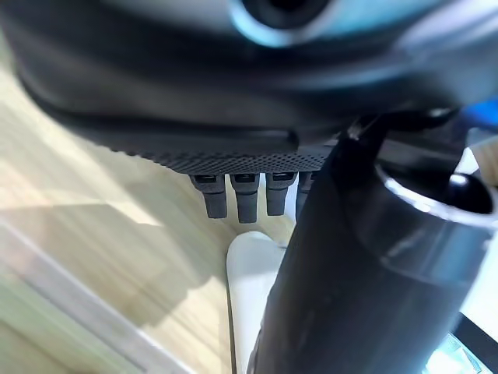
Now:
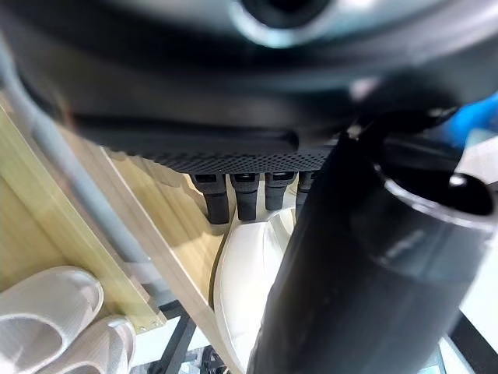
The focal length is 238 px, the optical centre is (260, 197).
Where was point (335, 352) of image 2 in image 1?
on the gripper
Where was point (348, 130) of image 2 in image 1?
on the gripper
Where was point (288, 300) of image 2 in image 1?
on the gripper
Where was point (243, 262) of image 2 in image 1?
hidden
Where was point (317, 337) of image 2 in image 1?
on the gripper
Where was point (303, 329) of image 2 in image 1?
on the gripper
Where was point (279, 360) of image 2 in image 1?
on the gripper
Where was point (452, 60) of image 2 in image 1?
on the gripper
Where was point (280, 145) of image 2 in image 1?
on the gripper
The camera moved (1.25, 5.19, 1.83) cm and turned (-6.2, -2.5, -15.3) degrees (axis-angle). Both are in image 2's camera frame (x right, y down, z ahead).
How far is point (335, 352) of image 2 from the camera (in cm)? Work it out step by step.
Same point in image 1: it moves with the camera, so can't triangulate
Depth by eye ≈ 6.2 cm
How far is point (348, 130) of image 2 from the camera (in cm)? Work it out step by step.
Same point in image 1: it moves with the camera, so can't triangulate
Depth by eye ≈ 5.8 cm
